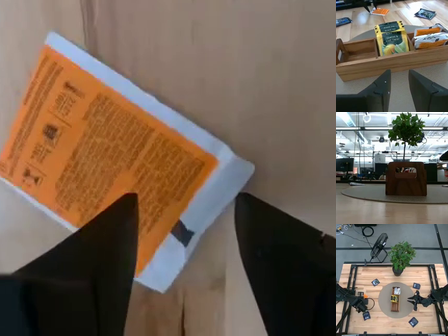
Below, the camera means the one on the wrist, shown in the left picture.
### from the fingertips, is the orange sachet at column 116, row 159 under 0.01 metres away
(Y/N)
N

